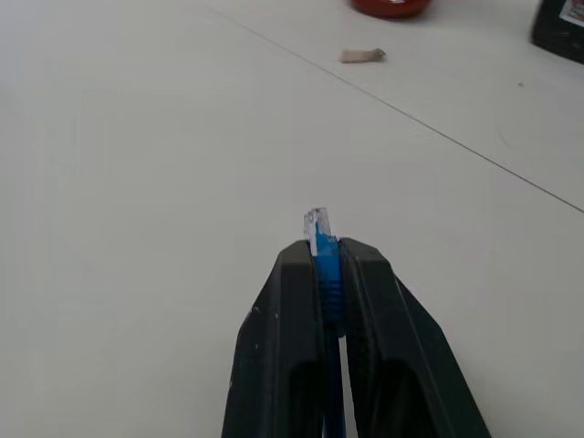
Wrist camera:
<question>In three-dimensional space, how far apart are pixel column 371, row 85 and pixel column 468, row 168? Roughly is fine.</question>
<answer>9 centimetres.</answer>
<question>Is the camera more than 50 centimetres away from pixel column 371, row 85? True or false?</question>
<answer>False.</answer>
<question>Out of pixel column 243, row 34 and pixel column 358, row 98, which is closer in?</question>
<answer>Pixel column 358, row 98.</answer>
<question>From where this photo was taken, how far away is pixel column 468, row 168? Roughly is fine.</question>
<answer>19 centimetres.</answer>
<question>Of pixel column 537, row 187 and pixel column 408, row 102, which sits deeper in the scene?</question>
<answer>Pixel column 408, row 102.</answer>
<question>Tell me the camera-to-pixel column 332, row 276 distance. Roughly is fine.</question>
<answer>8 centimetres.</answer>
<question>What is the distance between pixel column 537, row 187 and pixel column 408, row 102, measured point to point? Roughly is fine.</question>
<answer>9 centimetres.</answer>
